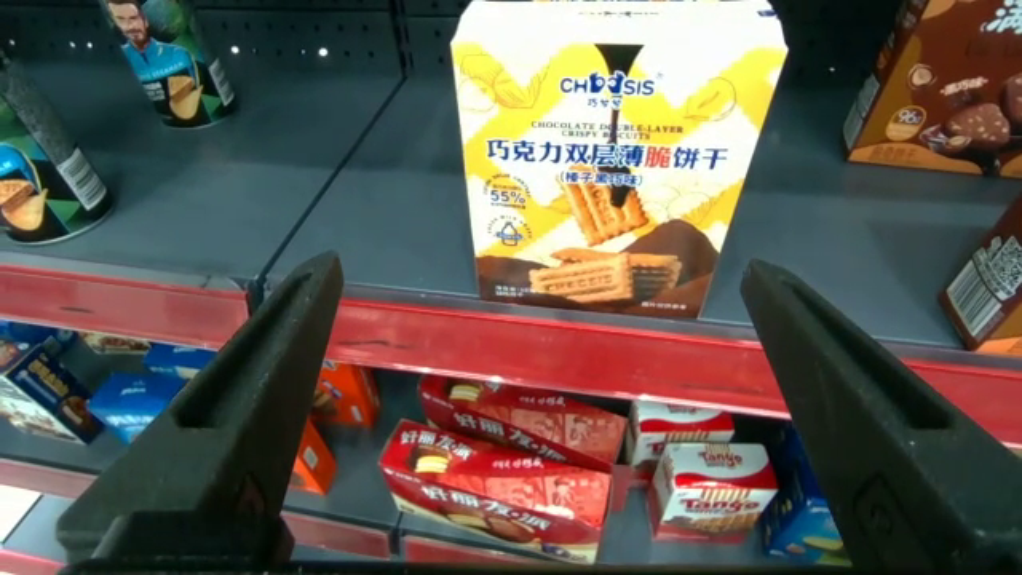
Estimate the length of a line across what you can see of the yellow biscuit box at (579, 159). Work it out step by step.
Real size ≈ 10.8 cm
Edges: (466, 160), (750, 158)
Size in pixels = √((750 − 466)² + (160 − 158)²) = 284 px
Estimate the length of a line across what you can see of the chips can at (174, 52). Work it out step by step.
Real size ≈ 5.8 cm
Edges: (134, 73), (202, 38)
Size in pixels = √((202 − 134)² + (73 − 38)²) = 76 px
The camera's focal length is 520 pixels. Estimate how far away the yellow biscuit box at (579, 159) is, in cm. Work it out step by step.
Distance from the camera = focal length × real size / size in pixels = 520 × 10.8 / 284 = 19.8 cm
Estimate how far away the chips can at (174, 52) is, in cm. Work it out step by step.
Distance from the camera = focal length × real size / size in pixels = 520 × 5.8 / 76 = 39.7 cm
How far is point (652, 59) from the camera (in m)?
0.175
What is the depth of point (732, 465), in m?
0.485
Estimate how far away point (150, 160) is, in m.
0.407
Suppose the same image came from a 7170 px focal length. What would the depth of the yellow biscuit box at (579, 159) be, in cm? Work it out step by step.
Distance from the camera = focal length × real size / size in pixels = 7170 × 10.8 / 284 = 272.7 cm
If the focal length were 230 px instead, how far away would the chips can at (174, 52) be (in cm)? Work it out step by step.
Distance from the camera = focal length × real size / size in pixels = 230 × 5.8 / 76 = 17.6 cm
